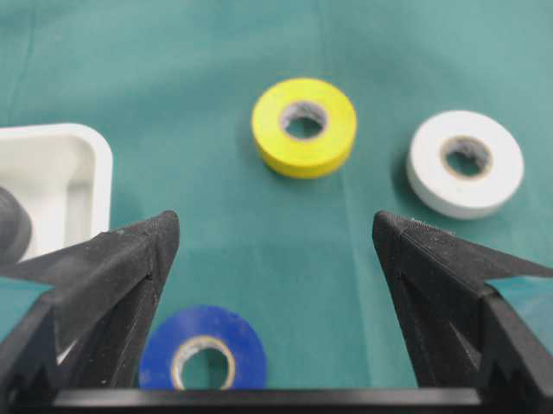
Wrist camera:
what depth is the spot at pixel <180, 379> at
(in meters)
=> around 0.328 m
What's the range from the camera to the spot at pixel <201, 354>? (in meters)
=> around 0.347 m
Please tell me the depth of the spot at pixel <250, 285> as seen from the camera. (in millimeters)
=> around 369 mm
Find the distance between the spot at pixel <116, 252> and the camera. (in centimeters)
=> around 12.2 cm
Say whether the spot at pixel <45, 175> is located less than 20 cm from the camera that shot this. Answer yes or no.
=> no
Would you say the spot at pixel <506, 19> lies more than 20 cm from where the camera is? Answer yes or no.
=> yes
